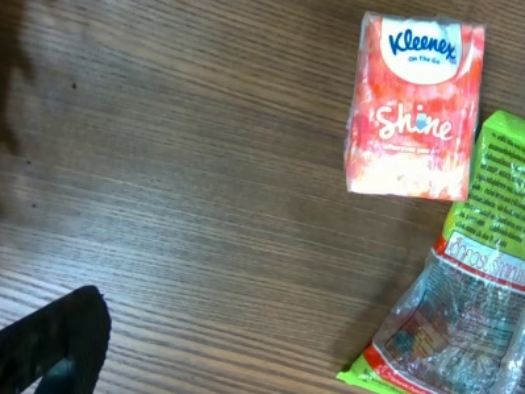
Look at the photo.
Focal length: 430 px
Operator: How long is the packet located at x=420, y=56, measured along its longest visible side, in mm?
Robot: about 72 millimetres
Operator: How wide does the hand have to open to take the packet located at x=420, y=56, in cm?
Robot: about 5.1 centimetres
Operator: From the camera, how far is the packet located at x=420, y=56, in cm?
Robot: about 17.0 centimetres
